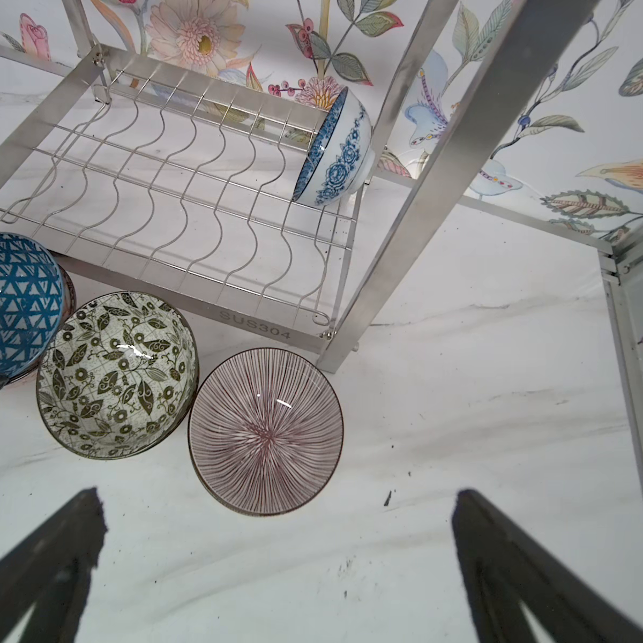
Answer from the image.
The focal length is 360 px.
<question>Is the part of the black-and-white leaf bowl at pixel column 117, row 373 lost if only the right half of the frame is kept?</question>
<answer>yes</answer>
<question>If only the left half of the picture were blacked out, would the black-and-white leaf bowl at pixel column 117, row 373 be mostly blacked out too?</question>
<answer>yes</answer>
